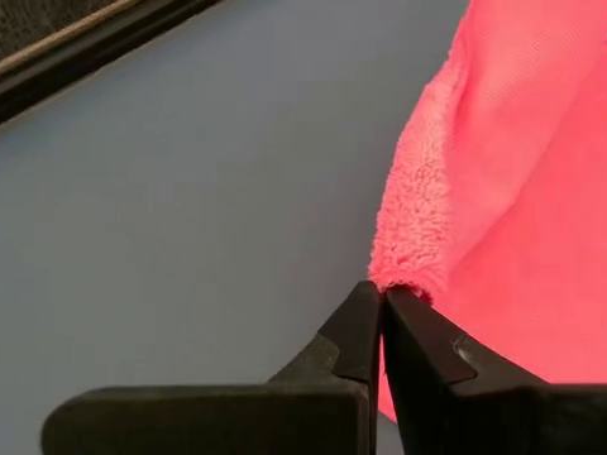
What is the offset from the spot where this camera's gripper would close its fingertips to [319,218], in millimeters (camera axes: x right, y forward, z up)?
(-10, 155, 27)

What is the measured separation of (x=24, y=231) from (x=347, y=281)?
0.20m

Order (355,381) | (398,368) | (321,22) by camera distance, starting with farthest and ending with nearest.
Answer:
(321,22)
(398,368)
(355,381)

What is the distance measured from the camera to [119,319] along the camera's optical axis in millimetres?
248

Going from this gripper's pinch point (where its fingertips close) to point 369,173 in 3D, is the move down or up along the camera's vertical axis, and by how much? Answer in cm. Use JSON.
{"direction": "up", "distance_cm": 5.6}

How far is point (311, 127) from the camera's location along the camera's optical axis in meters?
0.29

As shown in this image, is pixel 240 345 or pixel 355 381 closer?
pixel 355 381

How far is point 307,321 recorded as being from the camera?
0.787 feet

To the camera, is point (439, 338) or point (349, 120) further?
point (349, 120)

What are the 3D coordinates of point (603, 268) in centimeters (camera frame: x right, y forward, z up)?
(18.3, 23.2, -2.5)

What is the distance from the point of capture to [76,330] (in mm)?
247

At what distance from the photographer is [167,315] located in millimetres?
247

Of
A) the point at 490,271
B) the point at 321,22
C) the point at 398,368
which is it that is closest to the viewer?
the point at 398,368

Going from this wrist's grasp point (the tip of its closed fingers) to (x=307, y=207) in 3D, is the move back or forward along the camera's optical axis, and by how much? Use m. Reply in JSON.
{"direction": "forward", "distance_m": 0.158}

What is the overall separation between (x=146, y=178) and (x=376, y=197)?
0.499 ft

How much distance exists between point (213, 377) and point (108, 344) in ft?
0.21

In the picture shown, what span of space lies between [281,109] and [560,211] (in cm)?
19.8

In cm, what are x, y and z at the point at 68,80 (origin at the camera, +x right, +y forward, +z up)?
(-16.3, 30.2, 10.3)

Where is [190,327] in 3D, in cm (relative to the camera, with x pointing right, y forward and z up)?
(-6.5, 24.3, -5.8)

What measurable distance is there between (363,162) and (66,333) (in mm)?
208

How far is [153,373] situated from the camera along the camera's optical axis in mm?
236

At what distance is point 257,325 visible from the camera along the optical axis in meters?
0.24

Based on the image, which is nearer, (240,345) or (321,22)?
(240,345)

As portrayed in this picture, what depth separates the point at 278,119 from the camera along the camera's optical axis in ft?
0.95

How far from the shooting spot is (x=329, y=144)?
0.28m

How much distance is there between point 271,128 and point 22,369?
0.21m

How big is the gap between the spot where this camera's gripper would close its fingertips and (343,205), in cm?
16.1
